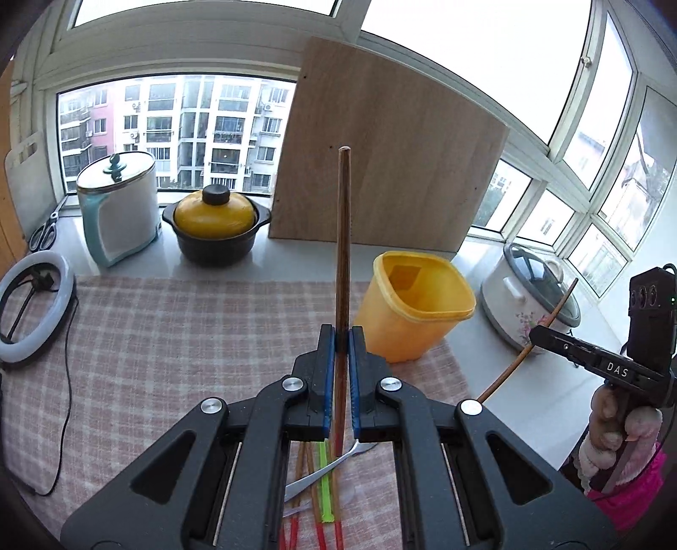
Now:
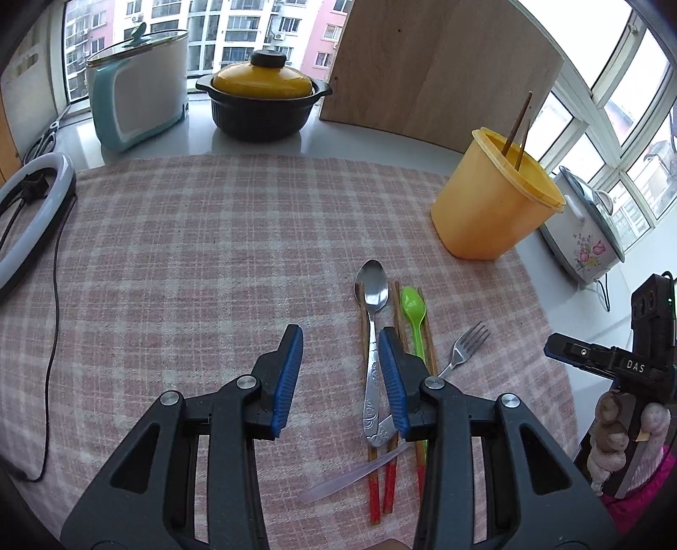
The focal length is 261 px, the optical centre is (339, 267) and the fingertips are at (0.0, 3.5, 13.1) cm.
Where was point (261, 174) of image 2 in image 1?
[212, 300]
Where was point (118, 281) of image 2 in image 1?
[113, 376]
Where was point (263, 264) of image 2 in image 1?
[209, 376]
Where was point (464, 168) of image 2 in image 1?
[370, 293]
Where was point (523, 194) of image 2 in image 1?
[409, 320]
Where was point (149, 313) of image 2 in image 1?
[134, 401]
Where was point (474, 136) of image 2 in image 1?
[374, 264]
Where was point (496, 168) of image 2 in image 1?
[385, 301]
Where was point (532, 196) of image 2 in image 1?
[420, 320]
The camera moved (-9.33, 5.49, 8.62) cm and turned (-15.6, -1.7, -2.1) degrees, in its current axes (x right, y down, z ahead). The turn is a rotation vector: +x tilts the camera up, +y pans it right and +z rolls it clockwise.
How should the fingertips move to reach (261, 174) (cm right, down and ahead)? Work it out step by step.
Same point in image 1: (212, 300)
Lens distortion: too large to triangulate
Depth ≈ 29.1 cm
Right of the camera ≈ -9.4 cm
Down from the camera ≈ -11.2 cm
From the fingertips = (right, down, depth) - fingertips = (-9.4, -11.2, 29.1) - (0.0, 3.5, 13.1) = (-9.4, -14.7, 16.0) cm
If I closed now, would that point be between the fingertips? no
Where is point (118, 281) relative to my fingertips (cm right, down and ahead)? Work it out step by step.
Same point in image 1: (113, 376)
Lens distortion: too large to triangulate
Depth ≈ 17.3 cm
Right of the camera ≈ -20.1 cm
Down from the camera ≈ 1.3 cm
From the fingertips = (right, down, depth) - fingertips = (-20.1, 1.3, 17.3) - (0.0, 3.5, 13.1) = (-20.1, -2.2, 4.2) cm
If I closed now, would that point be between the fingertips? no
